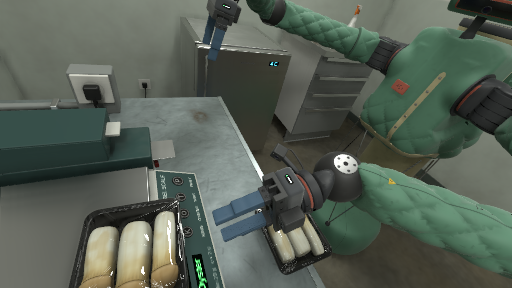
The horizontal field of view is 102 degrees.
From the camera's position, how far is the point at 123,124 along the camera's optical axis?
61.9 cm

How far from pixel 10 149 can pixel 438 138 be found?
1.166m

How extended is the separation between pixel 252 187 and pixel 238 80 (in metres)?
0.919

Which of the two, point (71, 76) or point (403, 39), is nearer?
point (71, 76)

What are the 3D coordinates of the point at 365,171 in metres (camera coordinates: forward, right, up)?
(0.321, 0.169, -0.042)

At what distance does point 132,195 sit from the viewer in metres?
0.356

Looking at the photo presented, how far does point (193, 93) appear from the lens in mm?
1314

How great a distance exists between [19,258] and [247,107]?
4.237ft

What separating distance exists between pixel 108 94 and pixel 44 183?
336 mm

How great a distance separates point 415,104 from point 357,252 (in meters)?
0.957

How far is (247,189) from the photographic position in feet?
1.745

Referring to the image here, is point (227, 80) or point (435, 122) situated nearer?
point (435, 122)

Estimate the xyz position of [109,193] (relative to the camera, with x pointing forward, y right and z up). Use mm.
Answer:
(351, -246, -83)

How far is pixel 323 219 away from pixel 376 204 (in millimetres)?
996

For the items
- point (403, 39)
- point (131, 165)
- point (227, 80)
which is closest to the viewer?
point (131, 165)

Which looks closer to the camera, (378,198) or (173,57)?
(378,198)

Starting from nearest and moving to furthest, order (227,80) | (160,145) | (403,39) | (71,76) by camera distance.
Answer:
(160,145) < (71,76) < (227,80) < (403,39)

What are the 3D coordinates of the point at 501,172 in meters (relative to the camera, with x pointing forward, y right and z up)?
(1.572, 1.851, -0.215)

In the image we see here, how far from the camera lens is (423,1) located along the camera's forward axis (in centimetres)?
188.9

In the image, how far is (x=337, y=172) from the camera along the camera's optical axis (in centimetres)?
32.7

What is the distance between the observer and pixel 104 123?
1.259 feet

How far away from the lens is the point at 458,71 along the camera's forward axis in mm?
695

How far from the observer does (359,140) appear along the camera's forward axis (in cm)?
238.0
